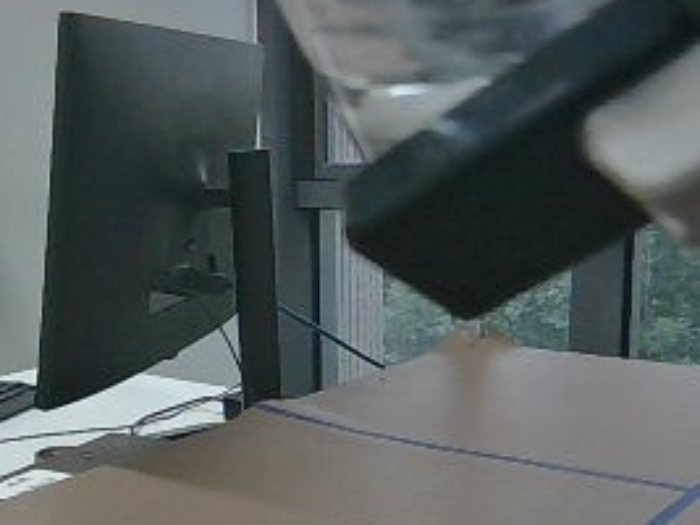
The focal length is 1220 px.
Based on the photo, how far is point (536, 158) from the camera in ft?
0.361

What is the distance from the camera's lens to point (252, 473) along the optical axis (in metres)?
0.921

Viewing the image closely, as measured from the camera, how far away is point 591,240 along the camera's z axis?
0.116 meters

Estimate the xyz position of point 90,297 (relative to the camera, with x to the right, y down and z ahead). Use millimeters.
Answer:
(-219, 29, 1017)

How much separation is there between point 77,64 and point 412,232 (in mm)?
872

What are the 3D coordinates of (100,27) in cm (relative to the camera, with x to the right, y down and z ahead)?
(-19.8, -18.6, 97.4)

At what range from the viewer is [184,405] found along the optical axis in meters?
1.515

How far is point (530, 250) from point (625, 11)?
2.4 centimetres

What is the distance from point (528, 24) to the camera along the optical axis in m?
0.112

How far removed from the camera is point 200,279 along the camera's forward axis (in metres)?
1.226

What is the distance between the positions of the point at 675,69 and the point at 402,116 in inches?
1.02

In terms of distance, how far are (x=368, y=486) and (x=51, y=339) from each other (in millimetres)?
288

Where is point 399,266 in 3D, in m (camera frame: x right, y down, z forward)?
(0.005, 0.000, 0.121)

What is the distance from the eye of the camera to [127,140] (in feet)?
3.431

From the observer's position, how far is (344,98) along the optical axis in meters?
0.120

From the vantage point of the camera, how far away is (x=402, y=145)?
117 millimetres
